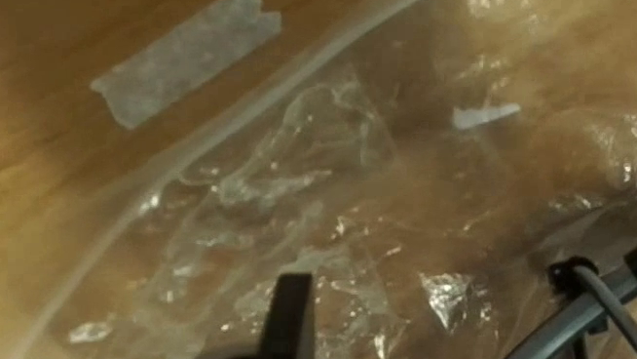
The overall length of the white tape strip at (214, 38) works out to forty millimetres.
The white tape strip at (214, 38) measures thirteen millimetres across.
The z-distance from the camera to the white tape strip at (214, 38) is one hundred fifty-nine millimetres.
